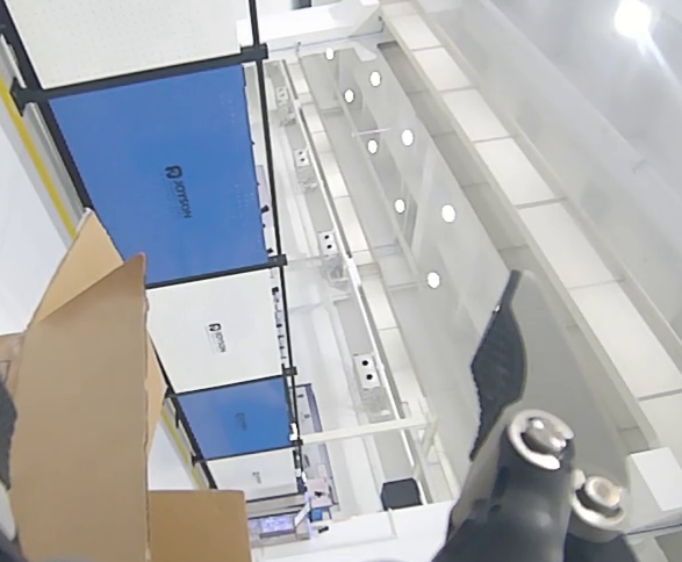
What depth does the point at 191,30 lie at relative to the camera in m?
2.190

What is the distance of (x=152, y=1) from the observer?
6.772ft

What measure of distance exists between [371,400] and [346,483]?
104.0 centimetres

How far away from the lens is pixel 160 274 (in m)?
3.231

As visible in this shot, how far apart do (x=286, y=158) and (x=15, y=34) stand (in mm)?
5588

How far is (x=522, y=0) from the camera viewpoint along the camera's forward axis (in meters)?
6.078

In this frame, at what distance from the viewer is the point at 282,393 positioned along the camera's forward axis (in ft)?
13.678

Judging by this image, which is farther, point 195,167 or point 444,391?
point 444,391

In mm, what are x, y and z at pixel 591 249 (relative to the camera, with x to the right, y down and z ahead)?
(2374, -317, 5872)

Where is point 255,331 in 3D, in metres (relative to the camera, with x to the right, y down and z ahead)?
(-0.575, 0.346, 3.793)

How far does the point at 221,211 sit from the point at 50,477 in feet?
9.148

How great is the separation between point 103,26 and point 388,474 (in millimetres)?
6025

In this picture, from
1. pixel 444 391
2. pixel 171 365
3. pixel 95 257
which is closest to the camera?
pixel 95 257

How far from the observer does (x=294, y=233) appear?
7267 millimetres

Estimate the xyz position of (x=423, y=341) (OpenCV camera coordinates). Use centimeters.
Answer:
(104.4, 78.4, 764.6)

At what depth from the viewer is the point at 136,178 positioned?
8.753ft

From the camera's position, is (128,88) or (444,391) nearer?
(128,88)

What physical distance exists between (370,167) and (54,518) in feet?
26.673

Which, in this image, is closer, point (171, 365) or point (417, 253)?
point (171, 365)

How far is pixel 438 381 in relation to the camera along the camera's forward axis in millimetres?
7421

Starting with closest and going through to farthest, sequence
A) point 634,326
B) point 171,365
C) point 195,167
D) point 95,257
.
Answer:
point 95,257 → point 195,167 → point 171,365 → point 634,326

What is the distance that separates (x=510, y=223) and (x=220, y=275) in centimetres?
410.0

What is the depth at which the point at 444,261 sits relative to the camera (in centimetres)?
774.0
